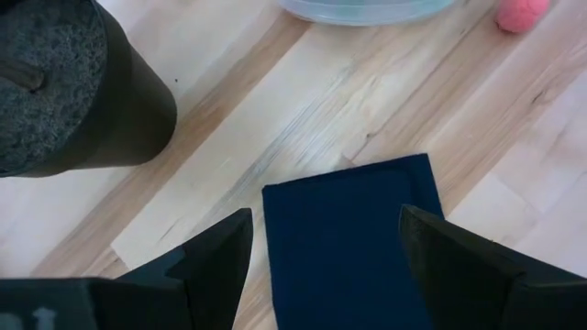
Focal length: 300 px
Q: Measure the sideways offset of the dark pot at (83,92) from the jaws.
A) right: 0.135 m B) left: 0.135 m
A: B
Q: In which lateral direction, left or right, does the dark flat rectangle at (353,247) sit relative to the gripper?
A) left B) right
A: B
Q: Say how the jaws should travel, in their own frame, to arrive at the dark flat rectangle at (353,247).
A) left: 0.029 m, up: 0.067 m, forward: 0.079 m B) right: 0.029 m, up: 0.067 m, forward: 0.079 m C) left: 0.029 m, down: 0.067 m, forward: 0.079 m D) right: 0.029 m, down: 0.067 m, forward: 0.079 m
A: D
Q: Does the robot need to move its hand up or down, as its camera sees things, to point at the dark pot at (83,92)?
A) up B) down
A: A
